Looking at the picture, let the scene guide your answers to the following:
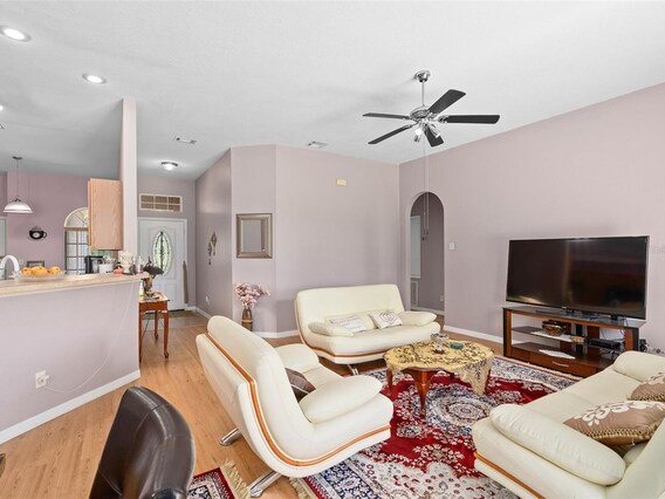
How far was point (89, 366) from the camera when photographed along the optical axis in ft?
9.79

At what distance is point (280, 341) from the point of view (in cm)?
504

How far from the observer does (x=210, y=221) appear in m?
6.45

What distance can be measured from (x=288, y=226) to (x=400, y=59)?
9.81ft

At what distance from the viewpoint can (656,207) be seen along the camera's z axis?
3.60 metres

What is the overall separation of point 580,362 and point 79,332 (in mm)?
4695

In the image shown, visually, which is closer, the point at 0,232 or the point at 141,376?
the point at 141,376

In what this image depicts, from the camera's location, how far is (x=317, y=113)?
4059 mm

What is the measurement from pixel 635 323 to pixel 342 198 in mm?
3998

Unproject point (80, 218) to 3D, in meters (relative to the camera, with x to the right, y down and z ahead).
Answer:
(-5.36, -0.66, 7.10)

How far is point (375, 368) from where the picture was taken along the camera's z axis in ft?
12.5

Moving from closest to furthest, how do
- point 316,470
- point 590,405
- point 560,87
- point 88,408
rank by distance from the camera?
point 316,470 → point 590,405 → point 88,408 → point 560,87

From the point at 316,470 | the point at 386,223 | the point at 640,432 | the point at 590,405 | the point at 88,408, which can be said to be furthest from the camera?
the point at 386,223

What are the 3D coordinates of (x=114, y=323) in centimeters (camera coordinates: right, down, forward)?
(-213, 72, 328)

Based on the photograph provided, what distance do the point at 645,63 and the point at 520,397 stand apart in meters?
3.11

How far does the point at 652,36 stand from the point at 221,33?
3265mm

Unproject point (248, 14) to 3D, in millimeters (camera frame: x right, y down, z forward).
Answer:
(-571, -1590, 2322)

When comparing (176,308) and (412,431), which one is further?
(176,308)

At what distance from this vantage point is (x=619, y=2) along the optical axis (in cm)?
236

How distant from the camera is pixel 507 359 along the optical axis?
4.19m

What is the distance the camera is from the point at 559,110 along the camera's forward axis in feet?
13.6

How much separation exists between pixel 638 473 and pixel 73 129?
19.6 ft

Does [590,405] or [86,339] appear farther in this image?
[86,339]
